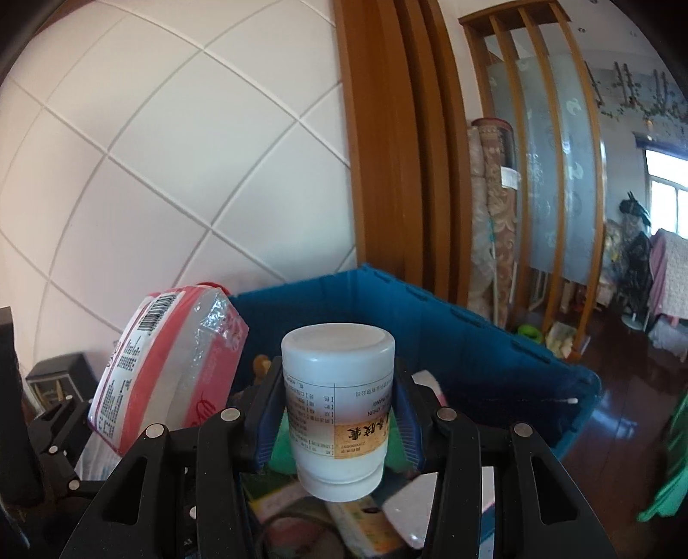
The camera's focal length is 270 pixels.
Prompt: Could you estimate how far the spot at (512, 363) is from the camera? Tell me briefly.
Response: Its depth is about 27.9 centimetres.

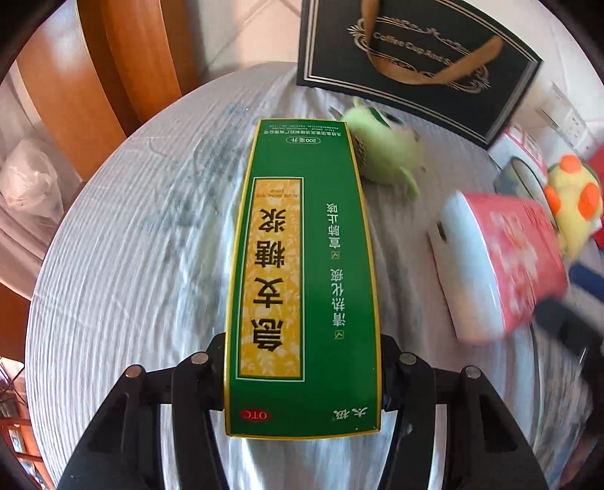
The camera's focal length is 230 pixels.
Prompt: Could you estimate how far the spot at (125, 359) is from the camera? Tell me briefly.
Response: Its depth is about 10.5 centimetres.

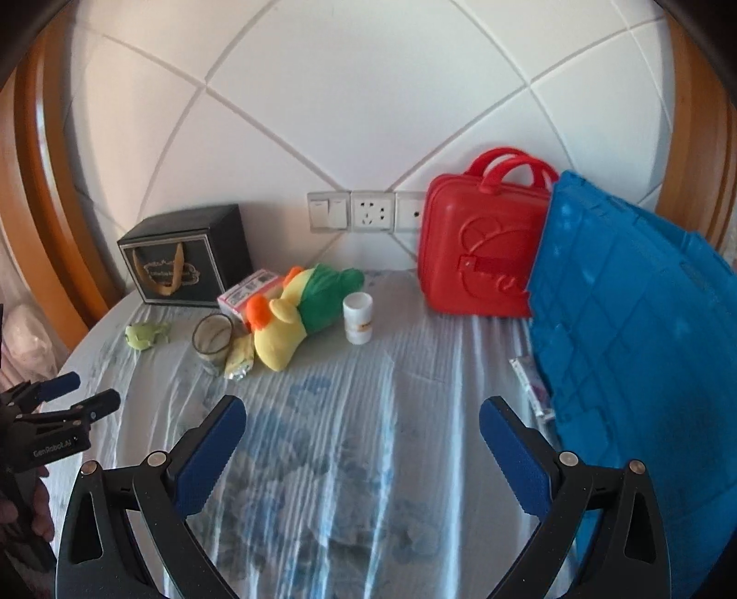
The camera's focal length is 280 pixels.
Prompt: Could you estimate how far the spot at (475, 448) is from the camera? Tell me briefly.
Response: Its depth is about 31.3 centimetres.

